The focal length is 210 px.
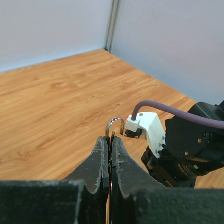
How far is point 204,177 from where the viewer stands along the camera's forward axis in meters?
0.500

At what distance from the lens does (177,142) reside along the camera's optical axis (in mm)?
248

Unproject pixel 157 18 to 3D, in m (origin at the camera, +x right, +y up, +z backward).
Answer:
(0.176, 0.363, -0.826)

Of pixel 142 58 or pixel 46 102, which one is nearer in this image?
pixel 46 102

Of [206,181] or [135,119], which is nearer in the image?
[135,119]

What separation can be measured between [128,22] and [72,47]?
26.5 centimetres

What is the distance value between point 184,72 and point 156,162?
0.588 meters

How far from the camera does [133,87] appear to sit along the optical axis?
0.769 metres

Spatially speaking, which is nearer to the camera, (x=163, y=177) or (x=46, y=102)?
(x=163, y=177)

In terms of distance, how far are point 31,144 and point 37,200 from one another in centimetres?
48.5

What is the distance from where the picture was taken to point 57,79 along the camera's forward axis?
2.346 feet

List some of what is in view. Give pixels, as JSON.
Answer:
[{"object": "keyring", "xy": [115, 124]}]

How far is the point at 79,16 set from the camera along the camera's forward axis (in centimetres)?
82.7

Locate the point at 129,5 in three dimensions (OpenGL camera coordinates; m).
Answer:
(0.072, 0.441, -0.890)

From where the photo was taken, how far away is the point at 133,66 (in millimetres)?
904

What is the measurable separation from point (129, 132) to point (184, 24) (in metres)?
0.594

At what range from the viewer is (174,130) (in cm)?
25.4

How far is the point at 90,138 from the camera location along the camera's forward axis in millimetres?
532
